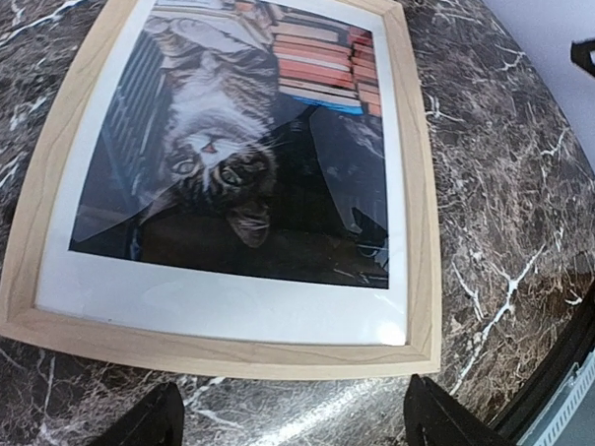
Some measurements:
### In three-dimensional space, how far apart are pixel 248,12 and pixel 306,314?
0.312 m

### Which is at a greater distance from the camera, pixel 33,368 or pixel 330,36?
pixel 330,36

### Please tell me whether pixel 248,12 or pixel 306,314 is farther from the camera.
pixel 248,12

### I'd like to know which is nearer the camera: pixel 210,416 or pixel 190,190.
pixel 210,416

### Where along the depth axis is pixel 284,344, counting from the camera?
0.236 m

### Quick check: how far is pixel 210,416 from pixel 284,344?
0.078 m

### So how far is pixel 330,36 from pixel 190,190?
0.236 m

